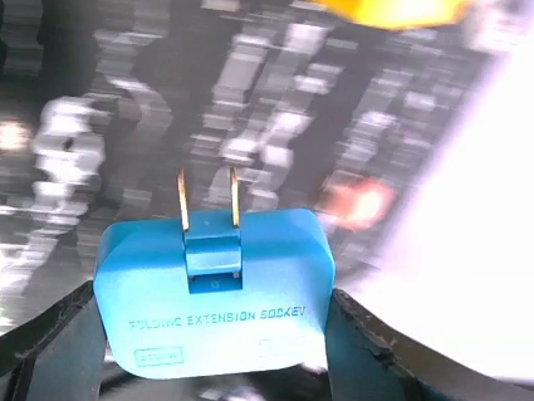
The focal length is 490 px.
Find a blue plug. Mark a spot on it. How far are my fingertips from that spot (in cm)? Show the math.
Where the fingertips would meet: pixel (217, 293), depth ≈ 14.9 cm
Blue plug: pixel (212, 294), depth ≈ 12.6 cm
Forward = object depth - fingertip depth = 12.6 - 14.9 = -2.3 cm
Right of the fingertips ≈ -0.1 cm
Down from the fingertips ≈ -0.3 cm
Total distance = √(forward² + right² + down²) = √((-2.3)² + (-0.1)² + (-0.3)²) = 2.3 cm
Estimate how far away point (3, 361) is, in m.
0.082
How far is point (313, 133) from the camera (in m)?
0.368
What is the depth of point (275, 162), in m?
0.355
